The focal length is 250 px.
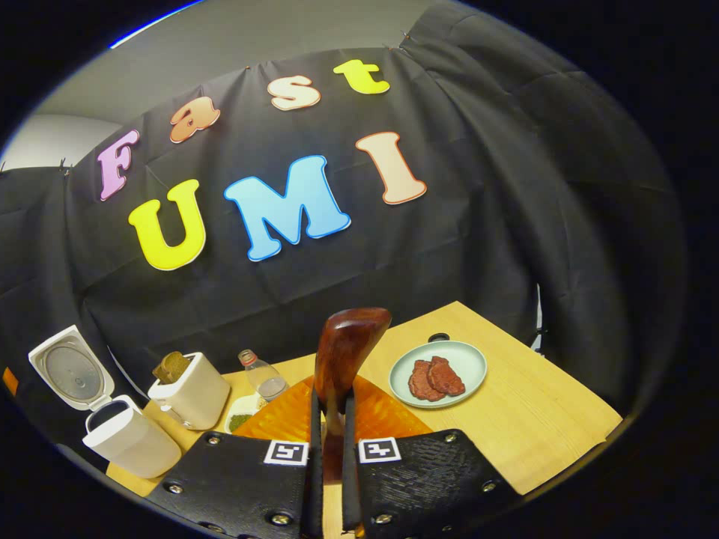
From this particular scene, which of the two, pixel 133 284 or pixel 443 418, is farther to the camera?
pixel 133 284

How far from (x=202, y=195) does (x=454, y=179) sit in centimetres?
87.8

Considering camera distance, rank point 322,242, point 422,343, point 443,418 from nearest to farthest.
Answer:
point 443,418 → point 422,343 → point 322,242

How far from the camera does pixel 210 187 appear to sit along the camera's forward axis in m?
0.67

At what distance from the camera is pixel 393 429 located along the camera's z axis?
76 mm

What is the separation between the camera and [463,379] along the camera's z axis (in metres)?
0.40

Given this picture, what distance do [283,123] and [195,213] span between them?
474 millimetres

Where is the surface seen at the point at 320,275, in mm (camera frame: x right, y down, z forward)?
(-122, 23, 768)

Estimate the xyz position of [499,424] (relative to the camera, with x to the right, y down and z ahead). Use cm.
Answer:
(24.1, 28.0, 26.4)

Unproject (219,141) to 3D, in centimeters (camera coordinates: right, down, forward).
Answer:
(-47.8, -53.0, 64.3)

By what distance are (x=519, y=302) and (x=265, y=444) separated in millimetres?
942

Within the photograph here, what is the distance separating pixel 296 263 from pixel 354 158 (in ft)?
1.45

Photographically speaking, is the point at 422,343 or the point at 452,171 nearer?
the point at 422,343

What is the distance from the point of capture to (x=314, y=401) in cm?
9.7

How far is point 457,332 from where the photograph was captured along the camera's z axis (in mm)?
571

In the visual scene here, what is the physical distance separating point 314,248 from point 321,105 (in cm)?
60.8

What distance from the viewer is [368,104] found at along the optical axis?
0.70m

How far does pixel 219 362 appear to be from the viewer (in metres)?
0.75

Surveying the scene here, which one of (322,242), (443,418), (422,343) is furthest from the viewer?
(322,242)

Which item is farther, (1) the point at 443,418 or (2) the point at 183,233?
(2) the point at 183,233

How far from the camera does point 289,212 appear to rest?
2.395 ft

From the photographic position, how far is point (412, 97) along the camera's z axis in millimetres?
702

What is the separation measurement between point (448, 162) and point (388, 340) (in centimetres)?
70.7
